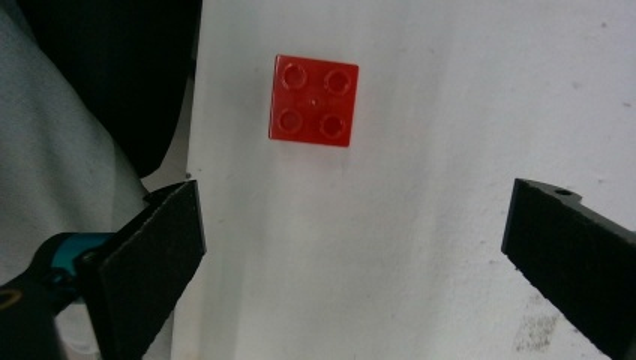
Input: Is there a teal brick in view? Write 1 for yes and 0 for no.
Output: 0
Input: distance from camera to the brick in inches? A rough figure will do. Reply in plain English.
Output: The scene depth at the brick is 5 in.
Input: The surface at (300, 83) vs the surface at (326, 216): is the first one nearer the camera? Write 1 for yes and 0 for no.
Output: 1
